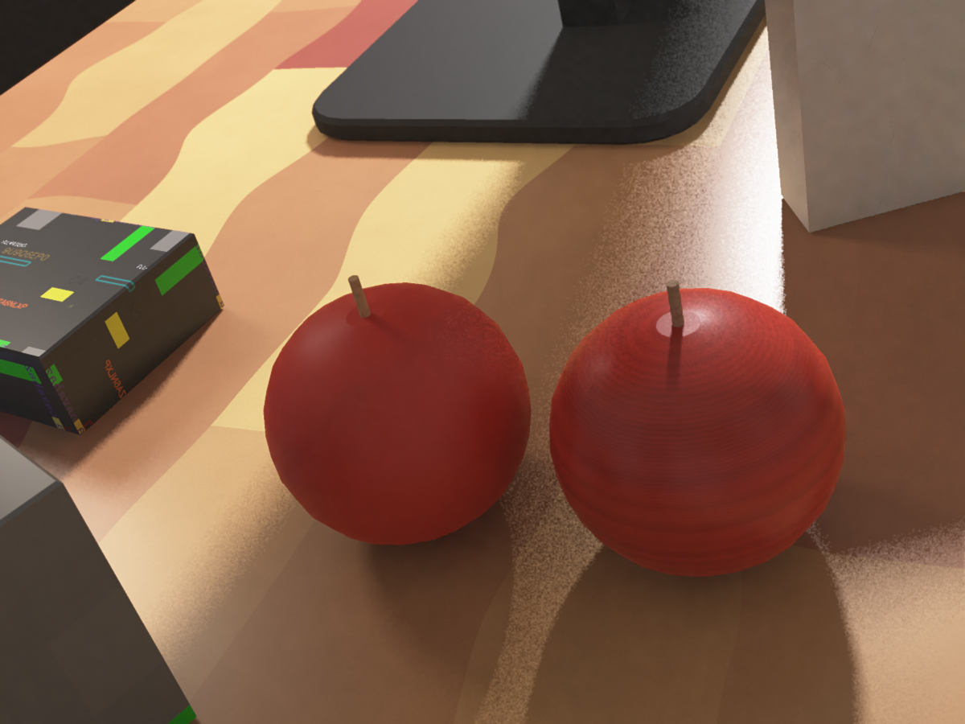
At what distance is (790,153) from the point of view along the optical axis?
371 mm

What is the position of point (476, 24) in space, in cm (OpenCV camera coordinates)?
(-0.3, -14.9, 54.0)

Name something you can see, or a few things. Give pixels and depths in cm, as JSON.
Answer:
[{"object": "box", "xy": [92, 311], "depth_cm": 36.9}]

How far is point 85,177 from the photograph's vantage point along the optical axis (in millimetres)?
526

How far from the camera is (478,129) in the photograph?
465 mm

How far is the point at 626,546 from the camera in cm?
25.7

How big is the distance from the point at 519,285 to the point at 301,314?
0.239ft

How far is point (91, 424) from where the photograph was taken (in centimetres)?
37.4

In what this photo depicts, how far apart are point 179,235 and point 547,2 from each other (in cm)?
22.7

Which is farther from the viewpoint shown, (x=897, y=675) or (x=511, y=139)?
(x=511, y=139)

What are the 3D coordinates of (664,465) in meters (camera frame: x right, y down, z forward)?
(0.036, 0.020, 0.241)

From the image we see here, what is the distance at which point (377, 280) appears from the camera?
0.407m

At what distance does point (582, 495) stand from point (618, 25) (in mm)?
302

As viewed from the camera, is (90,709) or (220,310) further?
(220,310)

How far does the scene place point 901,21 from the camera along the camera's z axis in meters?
0.338

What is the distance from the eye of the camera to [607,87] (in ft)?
1.515

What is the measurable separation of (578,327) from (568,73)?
156mm

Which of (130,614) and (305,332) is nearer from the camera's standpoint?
(130,614)
